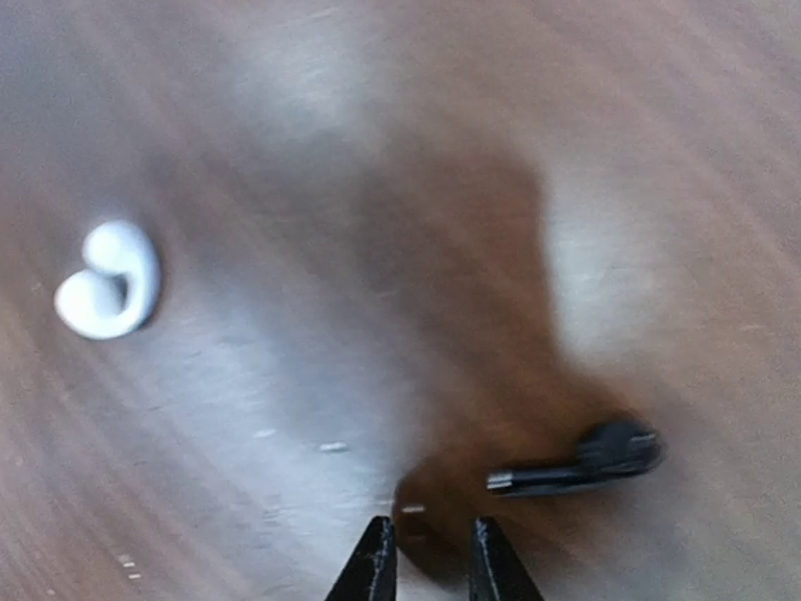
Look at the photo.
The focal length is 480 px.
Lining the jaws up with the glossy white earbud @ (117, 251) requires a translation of 7.3 cm left and 5.5 cm up.
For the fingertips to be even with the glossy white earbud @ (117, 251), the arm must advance 2.8 cm.
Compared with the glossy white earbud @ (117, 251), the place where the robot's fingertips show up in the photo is lower.
